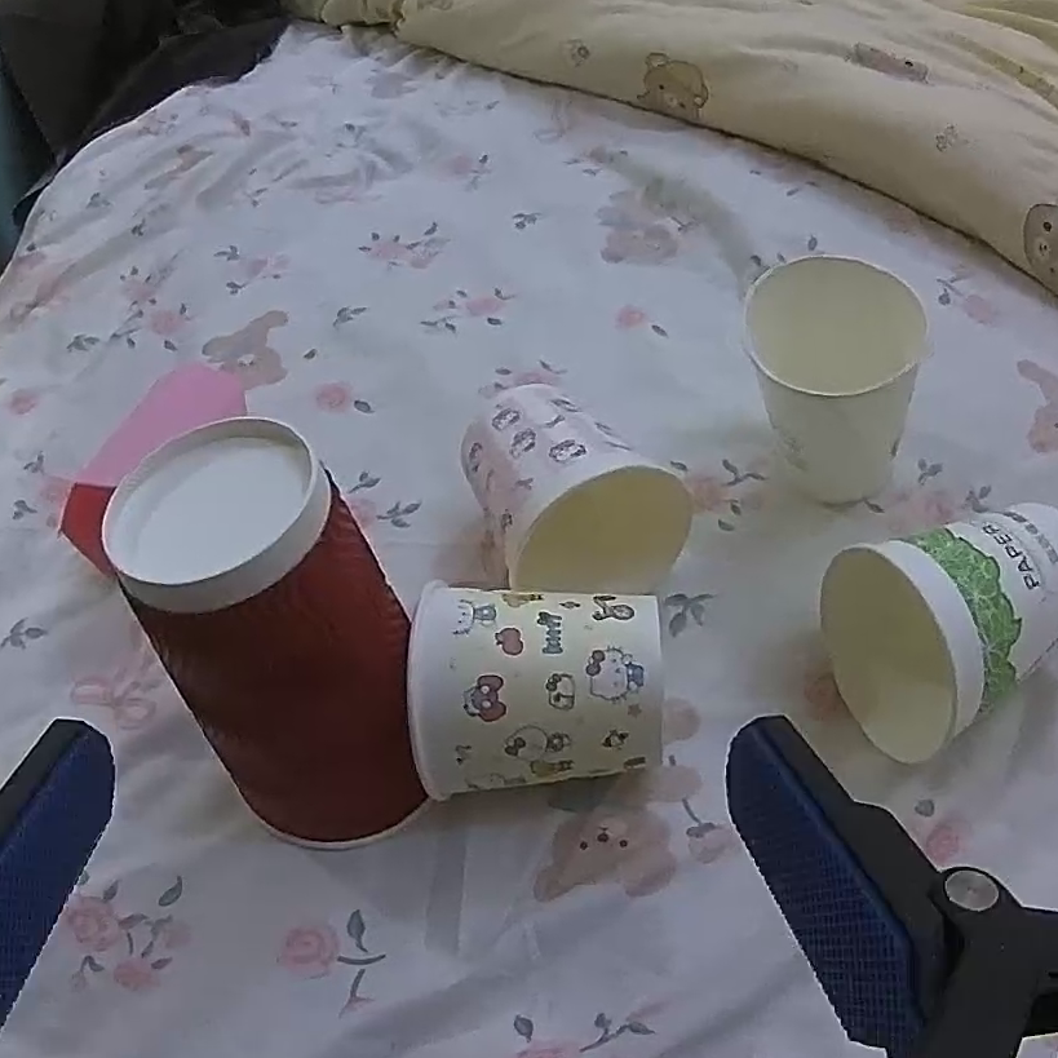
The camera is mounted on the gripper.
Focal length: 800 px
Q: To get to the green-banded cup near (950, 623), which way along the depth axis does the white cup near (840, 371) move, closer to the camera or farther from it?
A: closer
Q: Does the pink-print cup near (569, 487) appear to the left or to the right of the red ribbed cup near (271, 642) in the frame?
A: right
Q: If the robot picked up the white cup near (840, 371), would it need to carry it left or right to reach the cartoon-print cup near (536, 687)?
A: left
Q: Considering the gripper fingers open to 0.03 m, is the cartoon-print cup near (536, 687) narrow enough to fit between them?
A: No.
